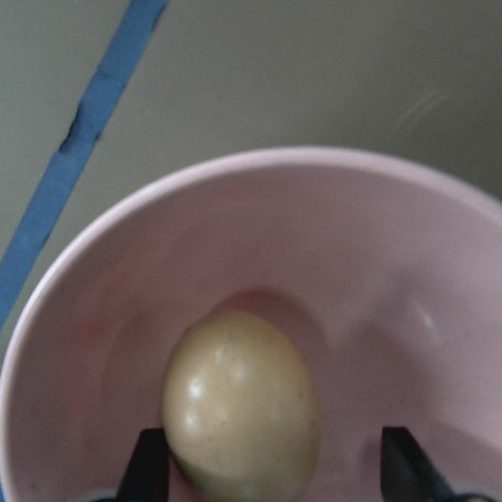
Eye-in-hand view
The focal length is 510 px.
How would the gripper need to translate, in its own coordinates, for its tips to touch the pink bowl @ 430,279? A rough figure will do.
Right: 37 millimeters / up: 58 millimeters / back: 27 millimeters
